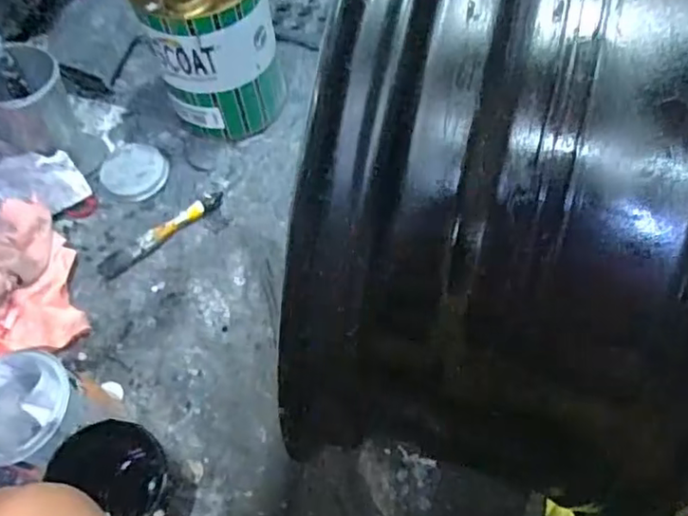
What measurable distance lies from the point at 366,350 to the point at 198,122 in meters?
0.60

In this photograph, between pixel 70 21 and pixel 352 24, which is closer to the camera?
pixel 352 24

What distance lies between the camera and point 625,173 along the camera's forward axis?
30.3 centimetres

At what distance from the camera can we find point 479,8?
33.0 cm

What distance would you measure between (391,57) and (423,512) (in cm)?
51.7

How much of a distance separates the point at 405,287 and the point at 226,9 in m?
0.52

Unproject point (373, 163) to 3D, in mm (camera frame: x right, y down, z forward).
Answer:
(15, -49, 323)

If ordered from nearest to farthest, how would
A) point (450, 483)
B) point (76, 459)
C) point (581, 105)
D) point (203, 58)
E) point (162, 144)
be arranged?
1. point (581, 105)
2. point (76, 459)
3. point (450, 483)
4. point (203, 58)
5. point (162, 144)

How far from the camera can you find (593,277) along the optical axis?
0.32 m

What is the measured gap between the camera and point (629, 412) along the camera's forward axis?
1.092 feet

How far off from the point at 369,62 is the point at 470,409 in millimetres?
204

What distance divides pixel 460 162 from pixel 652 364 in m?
0.14

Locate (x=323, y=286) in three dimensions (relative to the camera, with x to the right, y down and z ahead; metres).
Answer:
(-0.011, 0.016, 0.340)

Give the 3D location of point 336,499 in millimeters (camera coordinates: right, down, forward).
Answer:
(-8, 258, 667)

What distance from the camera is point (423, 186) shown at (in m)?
0.33

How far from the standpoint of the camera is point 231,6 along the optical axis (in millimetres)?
735

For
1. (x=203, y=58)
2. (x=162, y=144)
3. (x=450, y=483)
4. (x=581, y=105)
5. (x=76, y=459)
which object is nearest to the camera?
(x=581, y=105)

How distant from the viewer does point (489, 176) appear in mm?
327

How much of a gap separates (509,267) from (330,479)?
0.42 m

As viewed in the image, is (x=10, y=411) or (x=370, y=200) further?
(x=10, y=411)

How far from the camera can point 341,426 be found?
1.226ft

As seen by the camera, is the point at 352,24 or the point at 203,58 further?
the point at 203,58

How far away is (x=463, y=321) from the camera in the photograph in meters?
0.35
